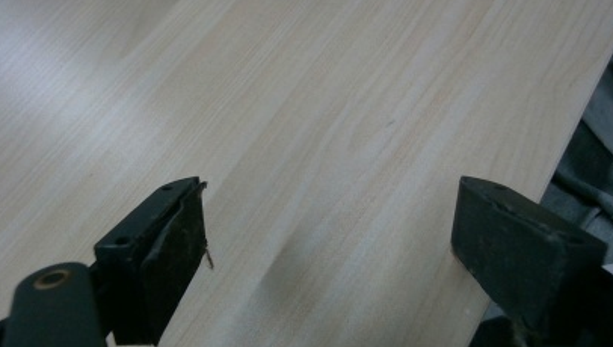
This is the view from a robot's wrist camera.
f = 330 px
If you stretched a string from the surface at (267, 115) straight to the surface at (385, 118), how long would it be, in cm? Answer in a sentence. The direct distance between the surface at (267, 115) and the surface at (385, 118) works out to 5.6cm.
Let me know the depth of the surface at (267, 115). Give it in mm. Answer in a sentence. From the lens, the surface at (267, 115) is about 159mm away.
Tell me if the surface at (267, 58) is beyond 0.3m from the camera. No
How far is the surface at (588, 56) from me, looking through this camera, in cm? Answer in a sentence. From the lens, the surface at (588, 56) is about 12.6cm away.
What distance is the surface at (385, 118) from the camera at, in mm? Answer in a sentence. The camera is separated from the surface at (385, 118) by 140mm.
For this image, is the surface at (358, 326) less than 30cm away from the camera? Yes
